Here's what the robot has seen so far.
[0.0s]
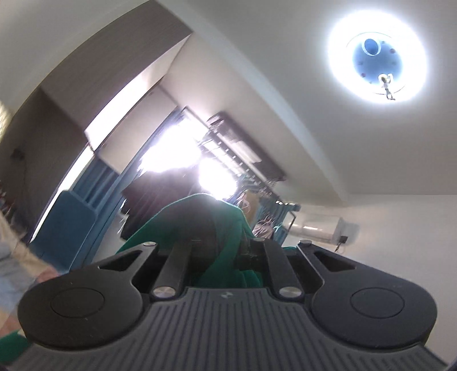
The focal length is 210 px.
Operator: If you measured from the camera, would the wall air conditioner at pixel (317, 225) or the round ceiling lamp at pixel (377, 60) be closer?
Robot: Looks like the round ceiling lamp.
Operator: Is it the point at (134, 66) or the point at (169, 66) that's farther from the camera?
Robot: The point at (169, 66) is deeper.
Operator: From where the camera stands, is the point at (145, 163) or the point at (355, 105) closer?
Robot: Should be the point at (355, 105).
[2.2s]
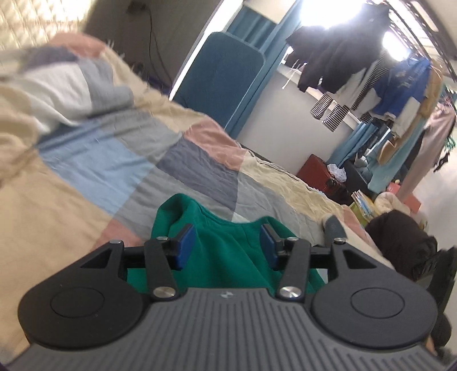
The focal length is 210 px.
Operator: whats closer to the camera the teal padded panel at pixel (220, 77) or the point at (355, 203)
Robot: The teal padded panel at pixel (220, 77) is nearer.
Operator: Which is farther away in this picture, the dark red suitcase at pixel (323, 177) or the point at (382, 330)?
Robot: Farther: the dark red suitcase at pixel (323, 177)
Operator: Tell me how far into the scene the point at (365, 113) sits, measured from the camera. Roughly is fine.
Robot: Its depth is about 1.5 m.
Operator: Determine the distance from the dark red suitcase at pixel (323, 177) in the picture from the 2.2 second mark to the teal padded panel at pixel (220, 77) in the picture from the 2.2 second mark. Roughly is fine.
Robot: ~1.5 m
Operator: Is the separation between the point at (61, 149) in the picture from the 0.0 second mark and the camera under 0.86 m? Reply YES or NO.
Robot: NO
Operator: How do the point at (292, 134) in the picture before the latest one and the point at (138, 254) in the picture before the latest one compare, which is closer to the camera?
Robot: Looks like the point at (138, 254) in the picture before the latest one.
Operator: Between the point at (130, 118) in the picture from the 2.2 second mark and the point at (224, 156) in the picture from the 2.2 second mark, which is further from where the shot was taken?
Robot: I'd go with the point at (224, 156) in the picture from the 2.2 second mark.
